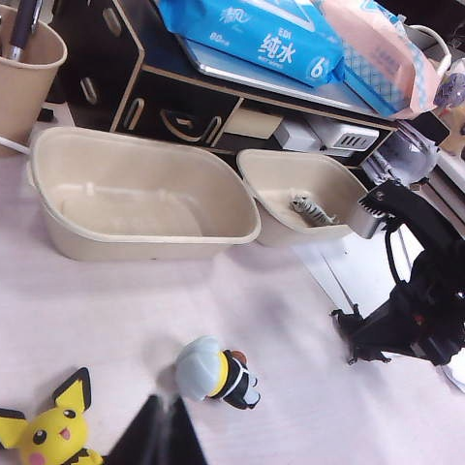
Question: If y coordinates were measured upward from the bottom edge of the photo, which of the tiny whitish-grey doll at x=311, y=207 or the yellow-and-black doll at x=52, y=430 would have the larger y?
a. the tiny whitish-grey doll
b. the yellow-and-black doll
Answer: a.

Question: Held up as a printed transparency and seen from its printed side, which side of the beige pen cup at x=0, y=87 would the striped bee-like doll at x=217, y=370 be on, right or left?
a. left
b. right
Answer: b.

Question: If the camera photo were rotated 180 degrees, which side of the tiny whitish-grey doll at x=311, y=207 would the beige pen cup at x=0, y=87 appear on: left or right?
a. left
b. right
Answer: b.

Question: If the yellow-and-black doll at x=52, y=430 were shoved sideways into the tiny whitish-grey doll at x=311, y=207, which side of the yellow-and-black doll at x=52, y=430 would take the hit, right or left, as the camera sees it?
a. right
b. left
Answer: a.

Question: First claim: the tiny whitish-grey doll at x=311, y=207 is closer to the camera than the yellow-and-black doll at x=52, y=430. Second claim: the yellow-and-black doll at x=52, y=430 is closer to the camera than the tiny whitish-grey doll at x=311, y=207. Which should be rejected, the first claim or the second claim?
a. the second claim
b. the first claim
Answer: b.

